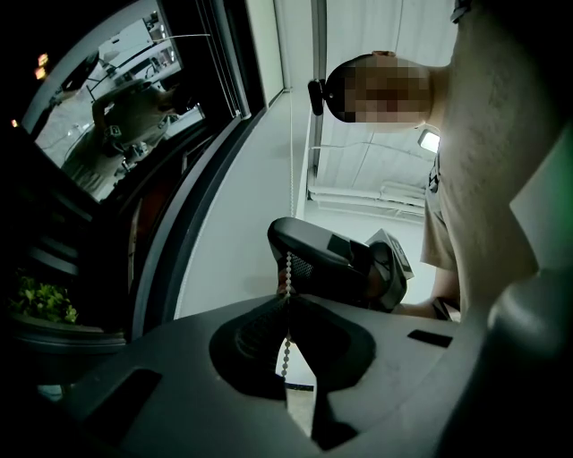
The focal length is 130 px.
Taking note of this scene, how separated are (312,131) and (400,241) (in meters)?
2.033

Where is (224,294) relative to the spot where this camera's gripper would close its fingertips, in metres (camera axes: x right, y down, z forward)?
(-0.132, 0.076, 0.125)

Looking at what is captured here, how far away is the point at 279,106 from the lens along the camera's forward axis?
623 mm

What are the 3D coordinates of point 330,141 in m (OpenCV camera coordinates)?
(0.458, -0.928, 1.253)

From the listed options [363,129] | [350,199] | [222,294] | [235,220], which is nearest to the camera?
[222,294]

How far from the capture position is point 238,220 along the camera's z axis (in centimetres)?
30.5

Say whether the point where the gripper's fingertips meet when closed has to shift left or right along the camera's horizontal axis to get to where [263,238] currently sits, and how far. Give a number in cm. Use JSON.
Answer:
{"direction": "left", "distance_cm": 5.8}

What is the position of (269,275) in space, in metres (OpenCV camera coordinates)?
(-0.033, 0.088, 0.244)

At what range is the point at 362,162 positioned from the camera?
1.570 meters

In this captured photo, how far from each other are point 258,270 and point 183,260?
179 millimetres

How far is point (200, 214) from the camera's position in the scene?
304 millimetres

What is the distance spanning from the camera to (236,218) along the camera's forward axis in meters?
0.308

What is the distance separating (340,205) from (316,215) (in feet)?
1.337

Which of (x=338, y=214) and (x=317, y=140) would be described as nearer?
(x=317, y=140)

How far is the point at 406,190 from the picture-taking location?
1624 millimetres

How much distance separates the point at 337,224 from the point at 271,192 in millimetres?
1836

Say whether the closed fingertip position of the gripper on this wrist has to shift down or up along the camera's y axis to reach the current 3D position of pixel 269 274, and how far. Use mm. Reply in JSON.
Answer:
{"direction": "down", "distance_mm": 32}

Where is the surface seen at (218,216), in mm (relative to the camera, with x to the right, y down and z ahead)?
(-174, -30, 316)

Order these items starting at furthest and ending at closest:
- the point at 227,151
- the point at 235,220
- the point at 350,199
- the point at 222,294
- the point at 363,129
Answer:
the point at 350,199, the point at 363,129, the point at 227,151, the point at 235,220, the point at 222,294

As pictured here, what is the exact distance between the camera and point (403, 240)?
177.3 centimetres

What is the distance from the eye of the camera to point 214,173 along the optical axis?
1.111 feet

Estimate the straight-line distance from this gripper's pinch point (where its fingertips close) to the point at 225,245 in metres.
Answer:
0.225

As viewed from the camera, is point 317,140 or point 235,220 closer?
point 235,220

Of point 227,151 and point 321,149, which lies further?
point 321,149

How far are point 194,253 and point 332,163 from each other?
1.917 m

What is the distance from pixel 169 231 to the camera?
248mm

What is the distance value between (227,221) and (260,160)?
0.733 feet
